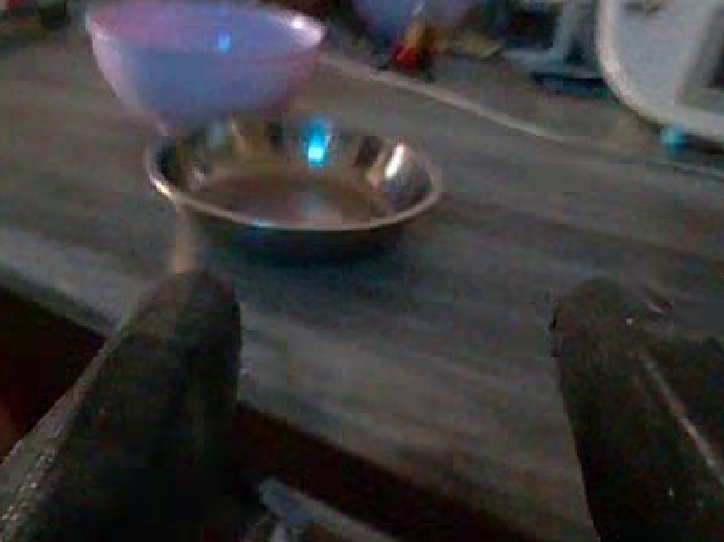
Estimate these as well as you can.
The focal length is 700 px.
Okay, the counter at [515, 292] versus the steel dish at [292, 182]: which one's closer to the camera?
The counter is closest.
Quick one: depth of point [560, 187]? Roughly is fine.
Close to 399 millimetres.
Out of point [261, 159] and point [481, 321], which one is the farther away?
Point [261, 159], I'd say.
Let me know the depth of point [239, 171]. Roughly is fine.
I'd say 337 millimetres.
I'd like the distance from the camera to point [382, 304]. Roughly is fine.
Point [382, 304] sits about 265 millimetres away.
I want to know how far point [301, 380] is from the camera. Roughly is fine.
Depth: 223 millimetres.
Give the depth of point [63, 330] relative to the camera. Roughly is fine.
The camera is 248 millimetres from point [63, 330].
